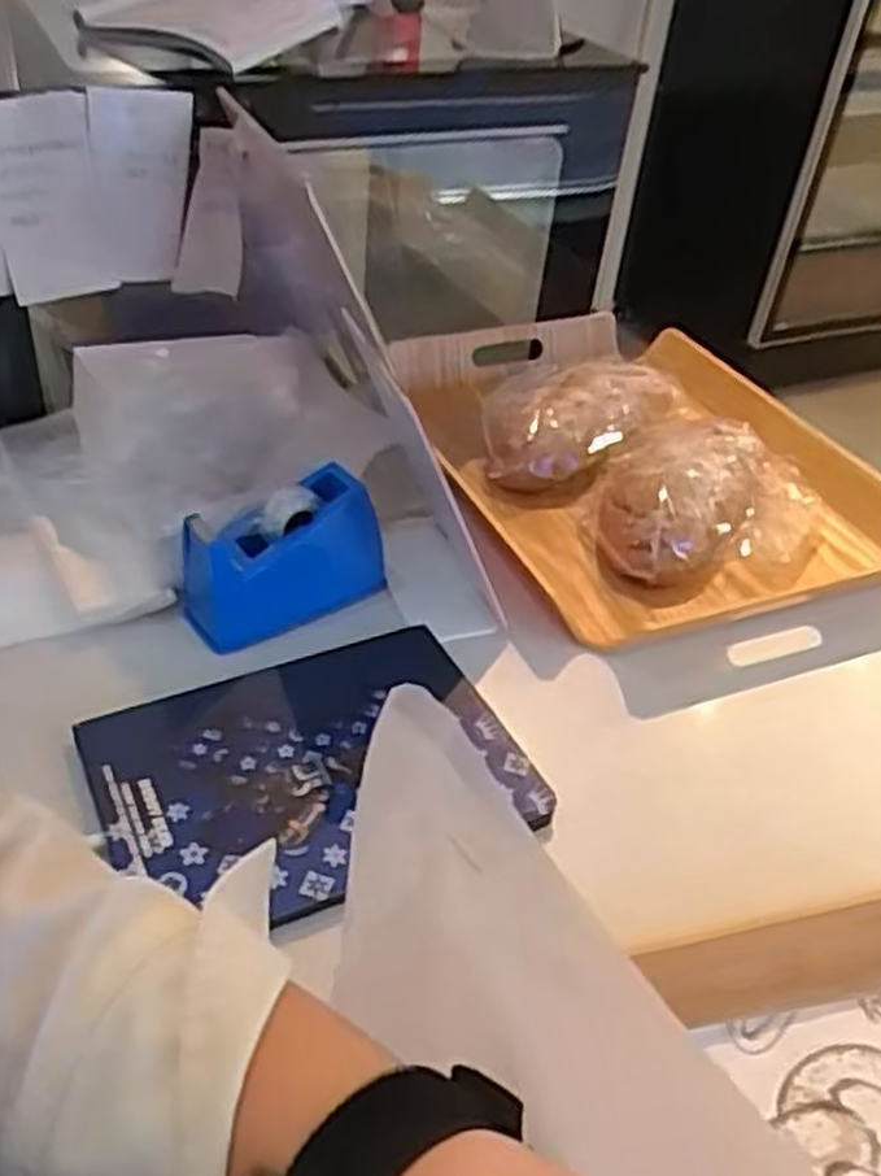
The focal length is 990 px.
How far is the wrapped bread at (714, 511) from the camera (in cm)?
78.6
